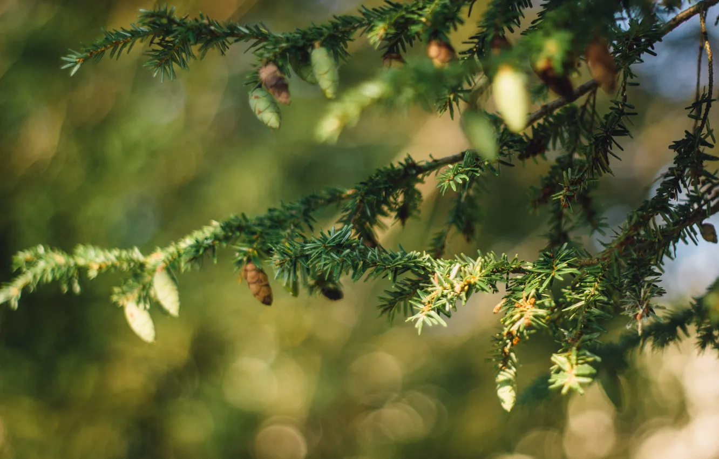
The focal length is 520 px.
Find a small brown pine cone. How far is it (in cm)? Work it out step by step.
Location: (602, 65)
Edge pixels: (593, 40), (612, 92)
Apparent size = √((612 − 593)² + (92 − 40)²) = 55 px
Physical size ≈ 1.9 cm
Distance = focal length × physical size / apparent size = 520 × 1.9 / 55 = 18.0 cm
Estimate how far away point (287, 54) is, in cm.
23.8
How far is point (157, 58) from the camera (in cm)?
24.4
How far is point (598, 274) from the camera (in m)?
0.21
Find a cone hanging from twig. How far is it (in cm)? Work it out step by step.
Location: (511, 97)
Edge pixels: (504, 64), (519, 132)
Apparent size = √((519 − 504)² + (132 − 64)²) = 70 px
Physical size ≈ 2.1 cm
Distance = focal length × physical size / apparent size = 520 × 2.1 / 70 = 15.6 cm
